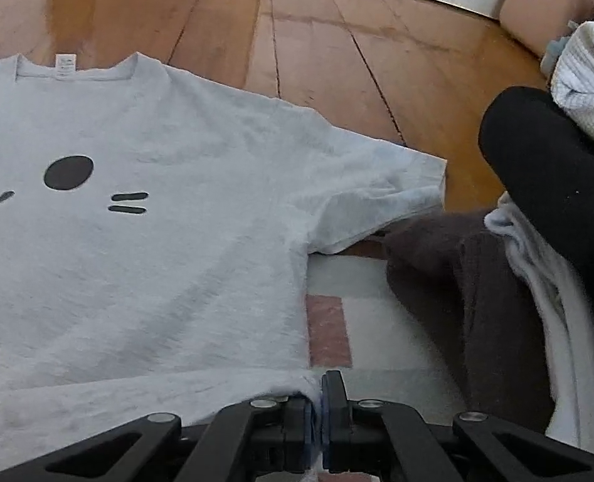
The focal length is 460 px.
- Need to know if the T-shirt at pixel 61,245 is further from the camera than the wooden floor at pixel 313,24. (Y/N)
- N
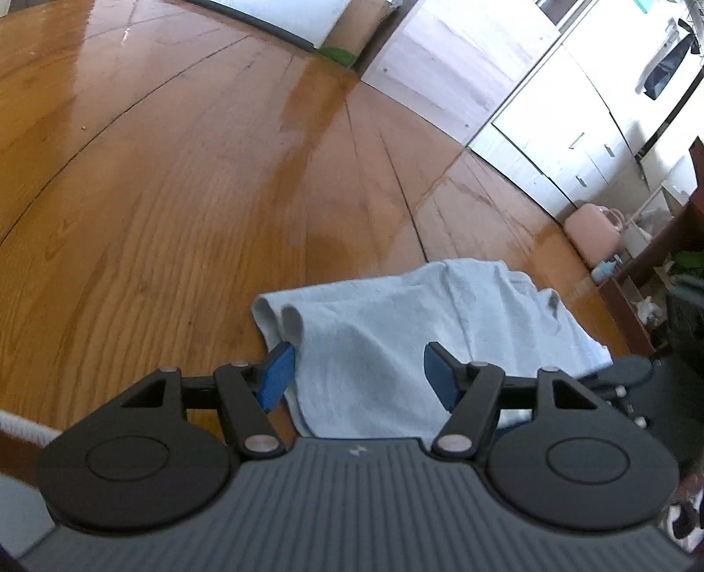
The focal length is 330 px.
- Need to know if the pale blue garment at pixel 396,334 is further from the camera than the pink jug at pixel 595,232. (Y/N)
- N
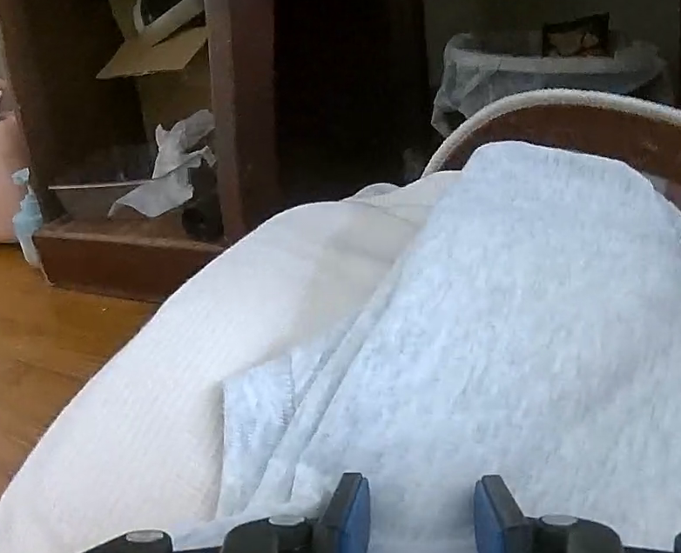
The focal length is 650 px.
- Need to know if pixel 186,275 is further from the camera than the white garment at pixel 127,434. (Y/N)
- Y
